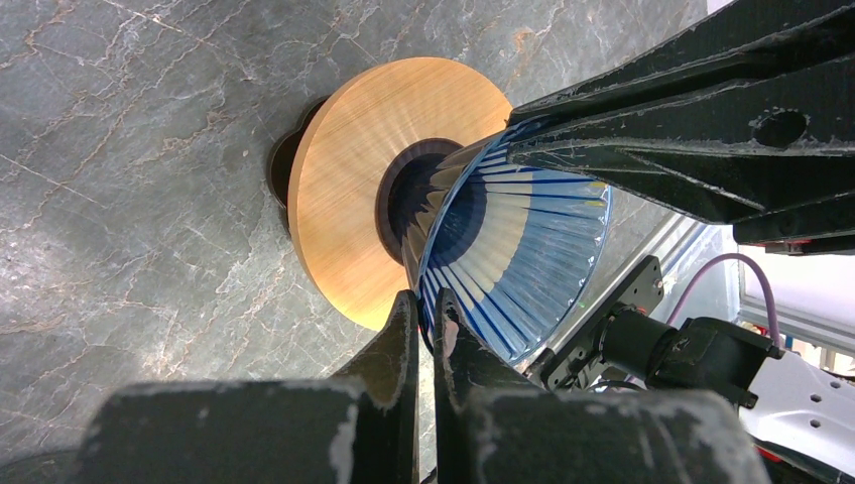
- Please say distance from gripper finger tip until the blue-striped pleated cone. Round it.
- 0.06 m
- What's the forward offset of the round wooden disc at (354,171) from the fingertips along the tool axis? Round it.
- 0.05 m
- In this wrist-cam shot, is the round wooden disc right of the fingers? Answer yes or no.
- No
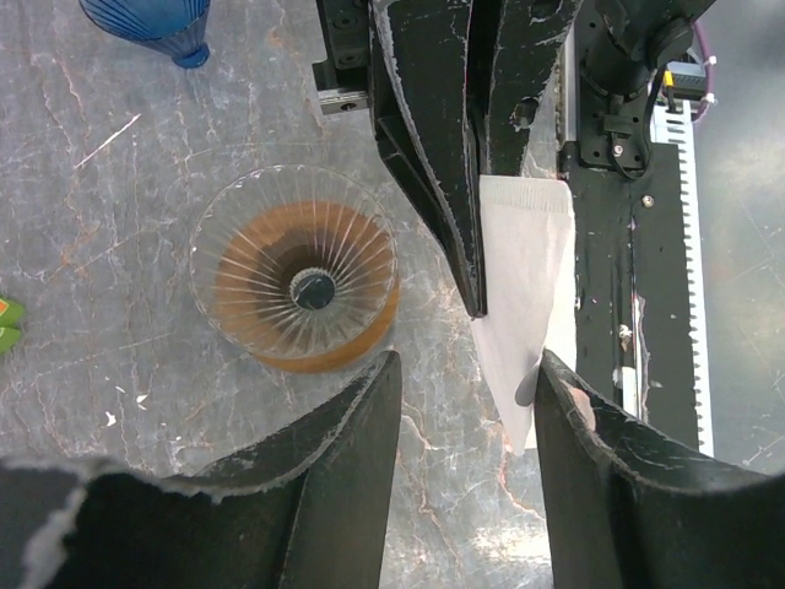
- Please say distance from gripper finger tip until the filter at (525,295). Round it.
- 0.03 m
